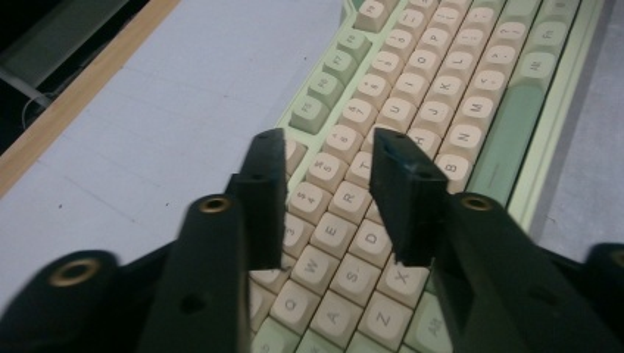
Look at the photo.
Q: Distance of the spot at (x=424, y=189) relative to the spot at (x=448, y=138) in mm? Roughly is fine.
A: 93 millimeters
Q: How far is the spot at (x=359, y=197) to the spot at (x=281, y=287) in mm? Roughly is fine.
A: 56 millimeters
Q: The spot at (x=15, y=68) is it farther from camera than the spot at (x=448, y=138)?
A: yep
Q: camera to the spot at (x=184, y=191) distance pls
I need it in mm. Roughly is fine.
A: 229 millimeters
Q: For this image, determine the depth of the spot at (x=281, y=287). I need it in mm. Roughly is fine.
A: 148 millimeters
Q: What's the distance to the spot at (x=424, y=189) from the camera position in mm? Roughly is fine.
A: 79 millimeters
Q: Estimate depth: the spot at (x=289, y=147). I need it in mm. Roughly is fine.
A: 175 millimeters
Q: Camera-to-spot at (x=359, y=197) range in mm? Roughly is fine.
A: 156 millimeters
